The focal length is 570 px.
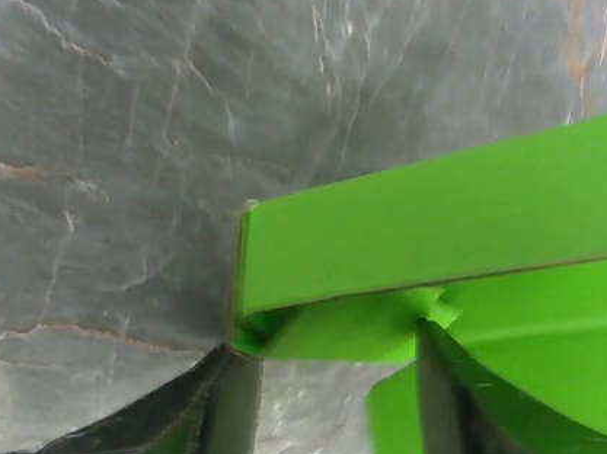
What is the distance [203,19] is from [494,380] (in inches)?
3.61

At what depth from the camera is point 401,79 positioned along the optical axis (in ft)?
0.496

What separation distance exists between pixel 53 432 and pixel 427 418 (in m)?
0.086

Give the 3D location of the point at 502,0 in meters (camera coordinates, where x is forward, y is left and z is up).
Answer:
(0.161, -0.056, 0.064)

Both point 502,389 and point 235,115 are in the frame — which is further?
point 235,115

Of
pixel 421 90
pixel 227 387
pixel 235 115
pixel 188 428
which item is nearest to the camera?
pixel 188 428

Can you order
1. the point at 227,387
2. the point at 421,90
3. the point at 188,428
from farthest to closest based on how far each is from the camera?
the point at 421,90
the point at 227,387
the point at 188,428

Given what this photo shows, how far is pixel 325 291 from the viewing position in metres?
0.095

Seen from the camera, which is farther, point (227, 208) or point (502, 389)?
point (227, 208)

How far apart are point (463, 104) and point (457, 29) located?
21 millimetres

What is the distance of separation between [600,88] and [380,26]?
0.335 ft

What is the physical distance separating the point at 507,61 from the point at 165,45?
10.3 cm

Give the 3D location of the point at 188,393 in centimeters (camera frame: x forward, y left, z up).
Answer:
(9.8, 2.0, -2.9)

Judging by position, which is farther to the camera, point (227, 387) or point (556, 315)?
point (556, 315)

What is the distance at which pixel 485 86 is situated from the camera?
16.8cm

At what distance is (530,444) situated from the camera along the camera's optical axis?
70mm

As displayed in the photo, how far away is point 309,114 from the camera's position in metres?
0.140

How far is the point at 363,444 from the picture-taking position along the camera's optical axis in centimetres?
19.3

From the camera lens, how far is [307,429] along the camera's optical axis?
0.176m

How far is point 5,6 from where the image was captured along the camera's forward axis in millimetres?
103

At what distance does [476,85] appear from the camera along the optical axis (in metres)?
0.166

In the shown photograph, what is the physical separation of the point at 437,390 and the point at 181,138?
76 millimetres

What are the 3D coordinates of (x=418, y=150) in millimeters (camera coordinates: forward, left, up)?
(163, -33, 22)
